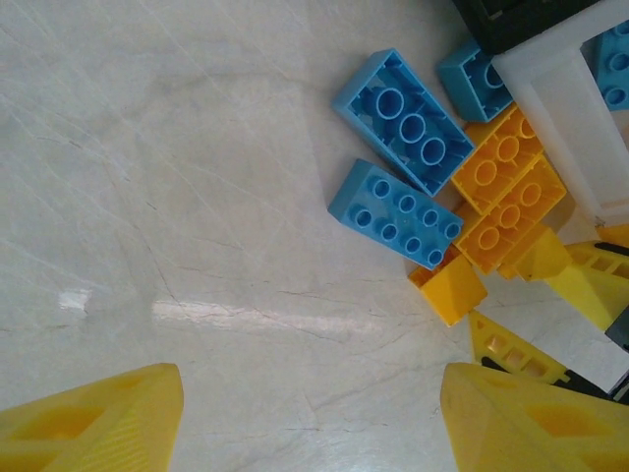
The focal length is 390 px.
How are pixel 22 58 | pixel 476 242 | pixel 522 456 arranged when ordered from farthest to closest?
pixel 476 242 → pixel 22 58 → pixel 522 456

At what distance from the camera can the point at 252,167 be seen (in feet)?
0.60

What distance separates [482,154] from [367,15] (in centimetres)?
8.7

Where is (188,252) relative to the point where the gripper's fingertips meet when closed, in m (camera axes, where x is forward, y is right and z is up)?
(0.096, -0.060, 0.028)

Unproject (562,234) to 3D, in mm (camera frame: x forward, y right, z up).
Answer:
(250, 166, 2)

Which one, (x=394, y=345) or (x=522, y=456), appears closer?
(x=522, y=456)

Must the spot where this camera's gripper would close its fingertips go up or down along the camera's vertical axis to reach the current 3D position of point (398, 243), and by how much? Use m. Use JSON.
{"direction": "up", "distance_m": 0.032}

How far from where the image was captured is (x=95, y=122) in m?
0.16

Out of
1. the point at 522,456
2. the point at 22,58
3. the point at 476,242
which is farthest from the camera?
the point at 476,242

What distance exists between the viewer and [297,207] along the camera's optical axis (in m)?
0.20

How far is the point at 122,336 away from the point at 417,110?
7.12 inches

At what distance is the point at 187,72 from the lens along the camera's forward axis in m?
0.16

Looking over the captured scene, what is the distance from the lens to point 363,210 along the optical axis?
0.592ft

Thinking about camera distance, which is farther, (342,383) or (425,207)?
(342,383)

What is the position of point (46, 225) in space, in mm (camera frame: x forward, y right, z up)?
(168, -115, 5)

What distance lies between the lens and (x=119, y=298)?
187mm

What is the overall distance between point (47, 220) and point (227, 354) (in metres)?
0.11

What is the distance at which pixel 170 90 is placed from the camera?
6.40 inches

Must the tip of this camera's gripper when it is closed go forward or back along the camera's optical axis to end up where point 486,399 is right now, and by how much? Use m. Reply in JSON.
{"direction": "back", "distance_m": 0.021}

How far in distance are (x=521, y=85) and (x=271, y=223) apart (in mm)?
129

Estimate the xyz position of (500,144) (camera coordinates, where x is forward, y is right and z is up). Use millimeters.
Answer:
(189, 94, 46)

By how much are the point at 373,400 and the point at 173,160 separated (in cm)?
19.7

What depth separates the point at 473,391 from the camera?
0.251 feet

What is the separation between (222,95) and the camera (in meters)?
0.17

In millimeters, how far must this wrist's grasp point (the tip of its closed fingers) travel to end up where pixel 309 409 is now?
169

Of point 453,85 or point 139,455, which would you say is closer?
point 139,455

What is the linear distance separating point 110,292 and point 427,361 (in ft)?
0.65
